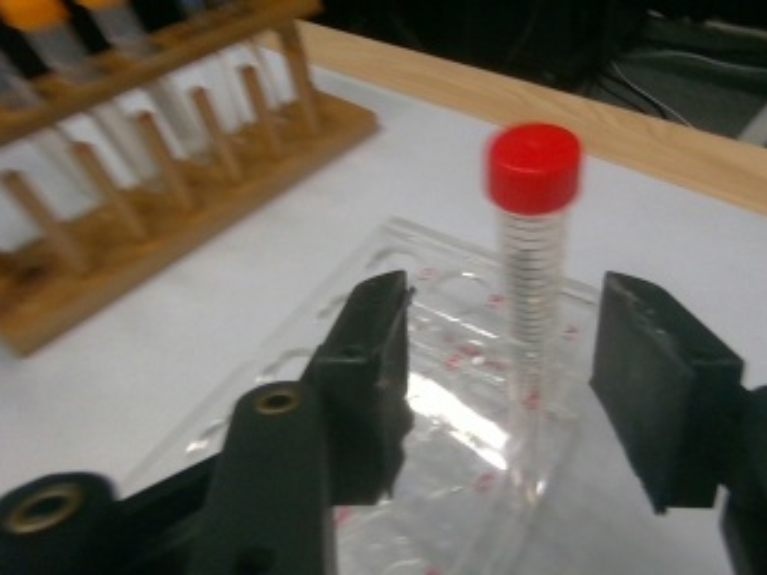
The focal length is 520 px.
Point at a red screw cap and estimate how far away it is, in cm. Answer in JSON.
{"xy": [535, 149], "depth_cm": 10.9}
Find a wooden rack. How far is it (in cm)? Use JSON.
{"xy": [41, 283], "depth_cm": 25.9}
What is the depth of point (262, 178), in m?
0.306
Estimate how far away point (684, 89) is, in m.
1.608
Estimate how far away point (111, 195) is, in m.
0.250
